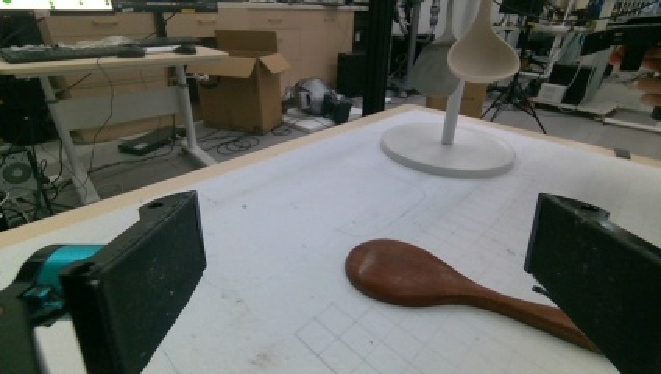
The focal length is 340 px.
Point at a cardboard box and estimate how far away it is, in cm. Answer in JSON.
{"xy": [239, 94], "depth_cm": 228.6}
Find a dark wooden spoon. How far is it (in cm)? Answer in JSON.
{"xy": [395, 271], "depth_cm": 27.8}
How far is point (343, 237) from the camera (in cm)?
34.1
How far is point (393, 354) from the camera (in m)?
0.227
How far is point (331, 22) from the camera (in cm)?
320.9
